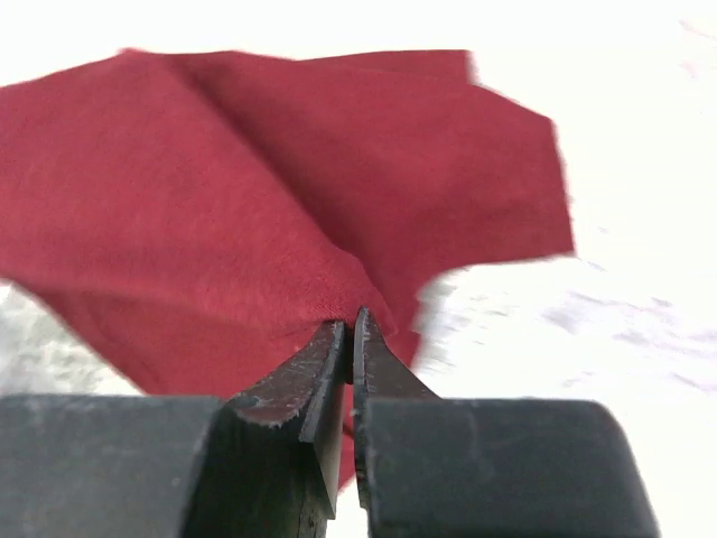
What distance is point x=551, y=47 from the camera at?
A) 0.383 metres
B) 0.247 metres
B) 0.247 metres

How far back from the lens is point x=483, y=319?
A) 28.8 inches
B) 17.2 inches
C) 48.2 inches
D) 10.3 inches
D) 10.3 inches

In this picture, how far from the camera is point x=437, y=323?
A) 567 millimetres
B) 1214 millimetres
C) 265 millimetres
C) 265 millimetres

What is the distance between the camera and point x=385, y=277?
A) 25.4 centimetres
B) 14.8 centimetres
A) 25.4 centimetres

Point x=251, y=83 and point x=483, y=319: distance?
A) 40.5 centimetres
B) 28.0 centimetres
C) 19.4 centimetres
C) 19.4 centimetres

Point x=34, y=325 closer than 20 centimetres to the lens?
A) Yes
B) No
B) No

